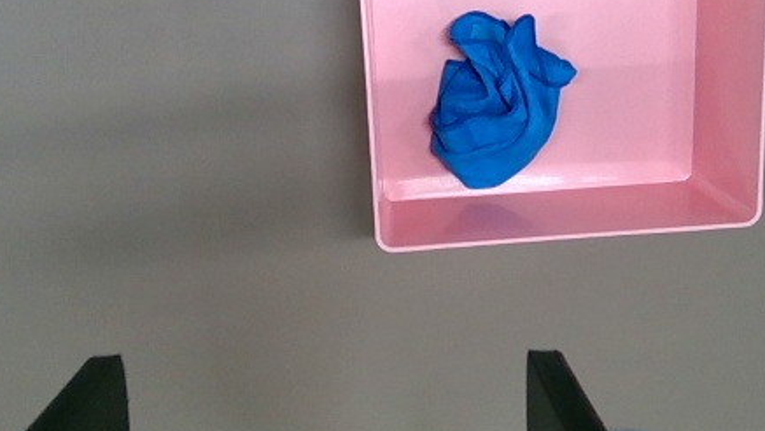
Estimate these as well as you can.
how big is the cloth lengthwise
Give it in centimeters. 16.1 centimetres
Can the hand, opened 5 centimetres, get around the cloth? no
